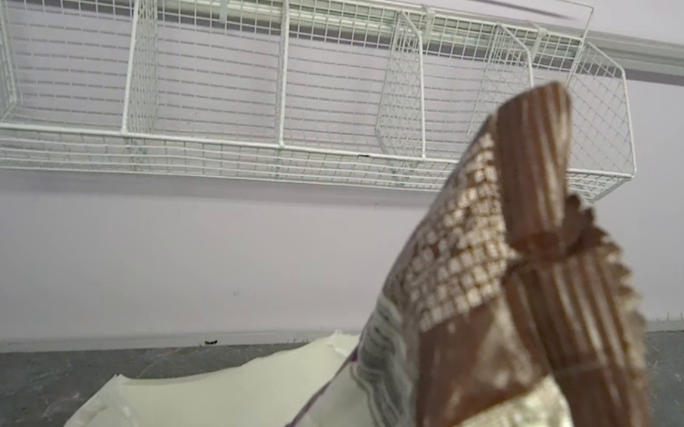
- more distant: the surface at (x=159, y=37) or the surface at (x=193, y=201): The surface at (x=193, y=201).
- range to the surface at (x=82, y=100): 0.53 m.
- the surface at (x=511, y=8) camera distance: 0.53 m.
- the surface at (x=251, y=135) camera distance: 0.57 m.
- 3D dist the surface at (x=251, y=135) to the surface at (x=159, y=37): 0.12 m.
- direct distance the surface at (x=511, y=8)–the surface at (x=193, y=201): 0.40 m.
